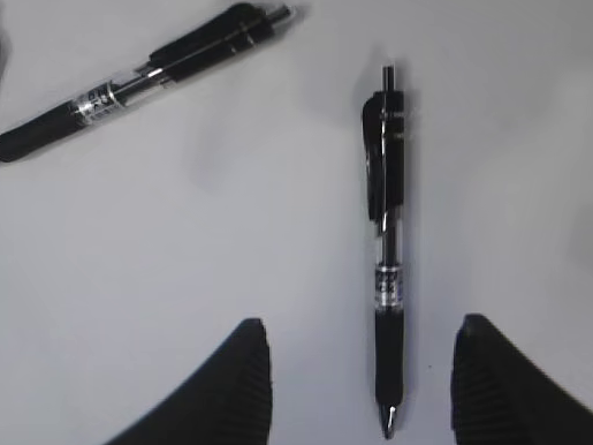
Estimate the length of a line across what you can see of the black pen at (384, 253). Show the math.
Real size ≈ 14.9 cm
Edge pixels: (384, 66), (384, 435)
Apparent size = 435 - 66 = 369 px
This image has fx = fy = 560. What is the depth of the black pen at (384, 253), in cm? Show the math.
Distance = focal length * real size / apparent size = 560 * 14.9 / 369 = 22.6 cm
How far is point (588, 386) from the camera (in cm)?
22.6
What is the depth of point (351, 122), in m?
0.219
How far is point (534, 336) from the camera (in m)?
0.225
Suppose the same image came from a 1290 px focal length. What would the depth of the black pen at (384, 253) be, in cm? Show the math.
Distance = focal length * real size / apparent size = 1290 * 14.9 / 369 = 52.1 cm
